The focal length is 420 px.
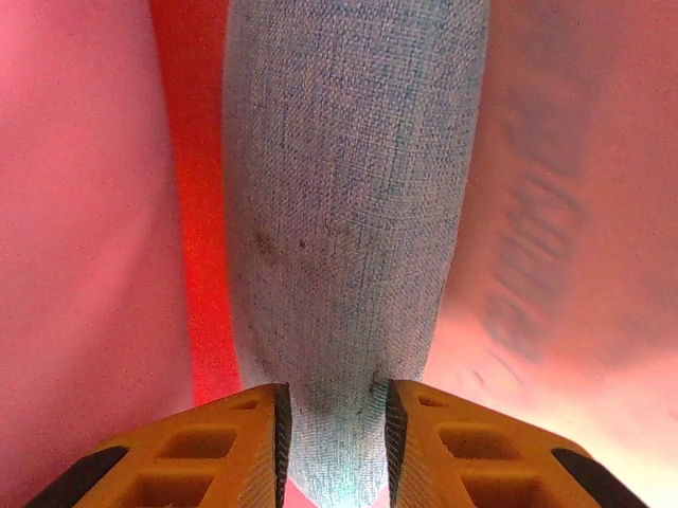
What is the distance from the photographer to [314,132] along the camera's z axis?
0.234 feet

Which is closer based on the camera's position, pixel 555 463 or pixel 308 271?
pixel 555 463

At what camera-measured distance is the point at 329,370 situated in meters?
0.09

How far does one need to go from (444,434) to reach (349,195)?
0.147 feet

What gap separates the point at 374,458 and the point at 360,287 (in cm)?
4.7

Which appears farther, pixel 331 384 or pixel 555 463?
pixel 331 384

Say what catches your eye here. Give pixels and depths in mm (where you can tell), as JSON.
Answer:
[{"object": "pink backpack", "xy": [74, 265]}, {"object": "blue-grey pencil case", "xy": [350, 212], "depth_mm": 76}]

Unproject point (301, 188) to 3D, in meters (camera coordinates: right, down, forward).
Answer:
(-0.007, -0.012, 0.076)

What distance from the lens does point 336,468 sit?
0.323ft

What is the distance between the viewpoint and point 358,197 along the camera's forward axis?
0.246 feet

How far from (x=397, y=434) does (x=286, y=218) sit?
48mm

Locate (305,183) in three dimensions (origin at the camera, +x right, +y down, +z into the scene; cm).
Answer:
(-0.6, -1.3, 7.5)

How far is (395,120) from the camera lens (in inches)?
2.78

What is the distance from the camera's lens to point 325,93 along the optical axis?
2.69 inches

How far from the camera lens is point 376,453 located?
99 mm

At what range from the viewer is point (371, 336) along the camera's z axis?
0.283 ft
